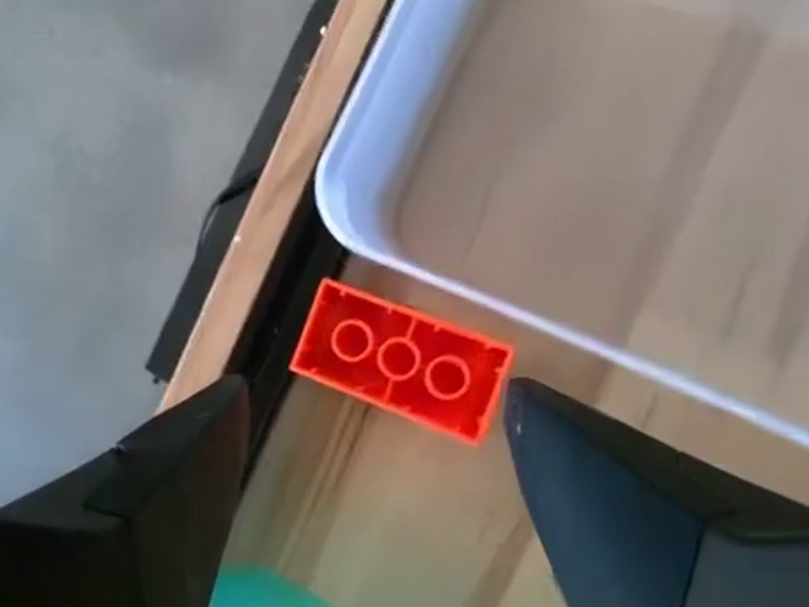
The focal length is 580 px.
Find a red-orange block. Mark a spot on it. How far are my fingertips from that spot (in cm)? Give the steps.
Where the fingertips would meet: at (388, 406), depth ≈ 11.0 cm
Red-orange block: at (411, 363), depth ≈ 17.6 cm
Forward = object depth − fingertip depth = 17.6 − 11.0 = 6.6 cm
Right of the fingertips ≈ 1.3 cm
Down from the fingertips ≈ -0.2 cm
Straight-line distance = √(forward² + right² + down²) = √(6.6² + 1.3² + (-0.2)²) = 6.7 cm
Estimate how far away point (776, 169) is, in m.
0.170
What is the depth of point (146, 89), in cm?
88.5
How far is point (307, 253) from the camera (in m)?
0.195
